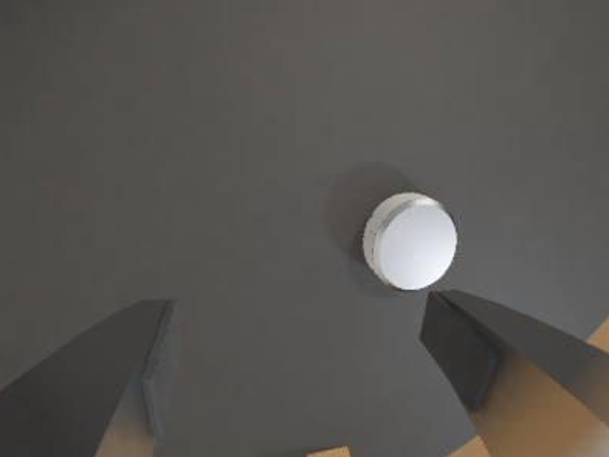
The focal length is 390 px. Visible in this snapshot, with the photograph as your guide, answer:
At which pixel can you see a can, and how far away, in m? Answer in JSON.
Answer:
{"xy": [409, 240], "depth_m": 0.327}

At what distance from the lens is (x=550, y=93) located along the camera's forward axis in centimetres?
35.8

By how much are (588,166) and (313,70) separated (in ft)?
1.176

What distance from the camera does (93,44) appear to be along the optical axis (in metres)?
0.261

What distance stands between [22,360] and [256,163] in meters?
0.324

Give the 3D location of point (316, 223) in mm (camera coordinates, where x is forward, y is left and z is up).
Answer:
(343, -11, 4)

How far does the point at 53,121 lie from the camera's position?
27.0 centimetres

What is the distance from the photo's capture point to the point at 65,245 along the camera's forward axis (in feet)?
0.990

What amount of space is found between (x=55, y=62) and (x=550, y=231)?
21.16 inches

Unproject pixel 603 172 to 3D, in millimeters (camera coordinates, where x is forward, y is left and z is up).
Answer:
(405, -391, 70)

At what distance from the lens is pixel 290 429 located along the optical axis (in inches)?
16.15

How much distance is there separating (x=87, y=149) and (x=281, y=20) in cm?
19.3

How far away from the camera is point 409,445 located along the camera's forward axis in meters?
0.461

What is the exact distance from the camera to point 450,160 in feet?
1.158

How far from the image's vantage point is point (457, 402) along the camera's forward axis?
0.453 metres
